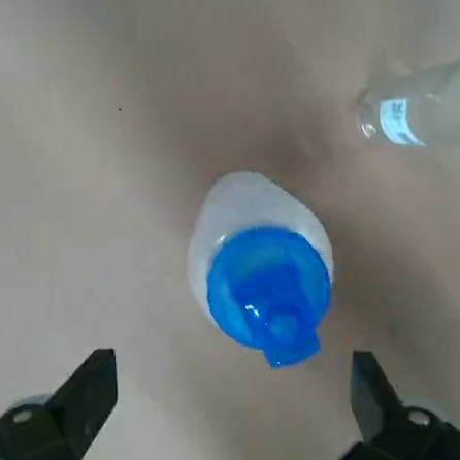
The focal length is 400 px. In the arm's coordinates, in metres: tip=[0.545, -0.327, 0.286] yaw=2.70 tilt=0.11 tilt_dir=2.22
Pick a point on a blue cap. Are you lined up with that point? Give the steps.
Blue cap: pixel (268, 277)
Going straight down, the gripper lands at: (233, 319)
Error right in the picture ≈ 0.017 m
Error up in the picture ≈ 0.021 m
Picture right, in the arm's axes = (cos(yaw), sin(yaw)) = (cos(2.70), sin(2.70)) = (-0.904, 0.427)
Picture up, in the arm's axes = (-sin(yaw), cos(yaw)) = (-0.427, -0.904)
Move = error right × picture right + error up × picture up = 0.017 × (-0.904, 0.427) + 0.021 × (-0.427, -0.904) = (-0.024, -0.012) m
Target = tip + move = (0.545, -0.327) + (-0.024, -0.012) = (0.521, -0.339) m
Length of the move = √((-0.024)² + (-0.012)²) = 0.027 m
Lined up (within 0.02 m)? 0.027 ≥ 0.02, so no
